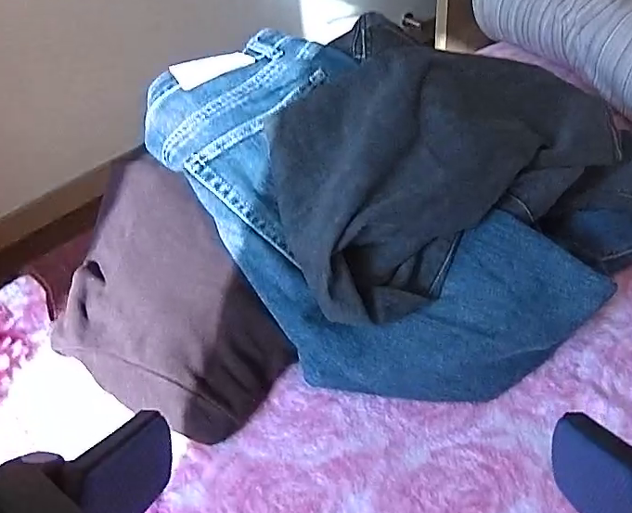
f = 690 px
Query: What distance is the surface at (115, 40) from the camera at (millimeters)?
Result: 1654 mm
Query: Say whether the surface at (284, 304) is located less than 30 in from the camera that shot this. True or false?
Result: true
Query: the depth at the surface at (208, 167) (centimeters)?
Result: 41.6 cm
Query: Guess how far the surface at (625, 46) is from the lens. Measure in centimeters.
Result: 74.9 cm
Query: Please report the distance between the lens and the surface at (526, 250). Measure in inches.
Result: 15.5 in
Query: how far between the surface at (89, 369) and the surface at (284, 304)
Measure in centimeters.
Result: 14.7 cm
